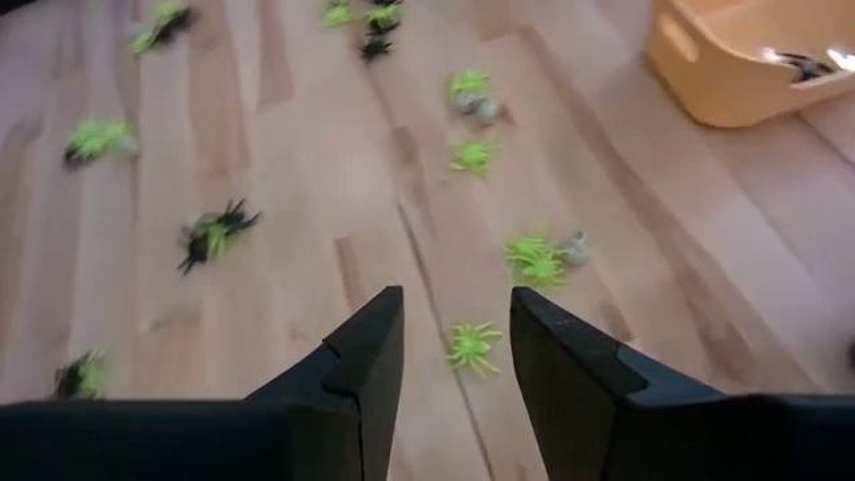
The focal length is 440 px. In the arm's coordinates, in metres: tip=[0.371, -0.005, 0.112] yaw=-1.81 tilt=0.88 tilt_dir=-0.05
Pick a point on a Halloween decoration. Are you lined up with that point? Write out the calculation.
Halloween decoration: at (470, 344)
Going straight down, the gripper lands at: (501, 387)
Offset right in the image ≈ -0.013 m
Offset up in the image ≈ 0.021 m
Image right, in the arm's axes = (cos(yaw), sin(yaw)) = (cos(-1.81), sin(-1.81)) = (-0.237, -0.972)
Image up, in the arm's axes = (-sin(yaw), cos(yaw)) = (0.972, -0.237)
Move = offset right × image right + offset up × image up = -0.013 × (-0.237, -0.972) + 0.021 × (0.972, -0.237) = (0.023, 0.008) m
Goal = tip + move = (0.371, -0.005) + (0.023, 0.008) = (0.394, 0.003) m
Length of the move = √(0.023² + 0.008²) = 0.024 m
Lined up (within 0.02 m)? 0.024 ≥ 0.02, so no
